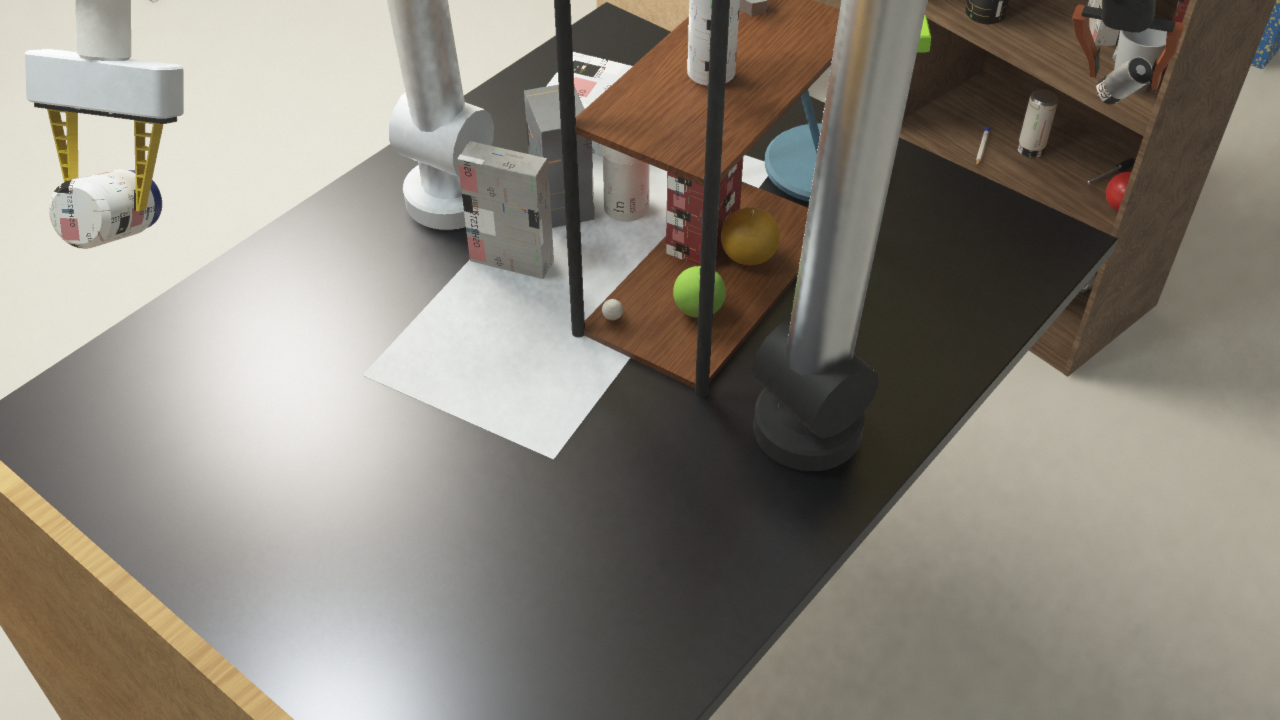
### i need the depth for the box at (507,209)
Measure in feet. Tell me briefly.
The camera is 5.5 ft from the box at (507,209).

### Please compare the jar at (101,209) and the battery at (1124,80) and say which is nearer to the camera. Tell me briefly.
The jar.

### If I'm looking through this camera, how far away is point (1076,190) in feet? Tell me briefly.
Close to 8.6 ft.

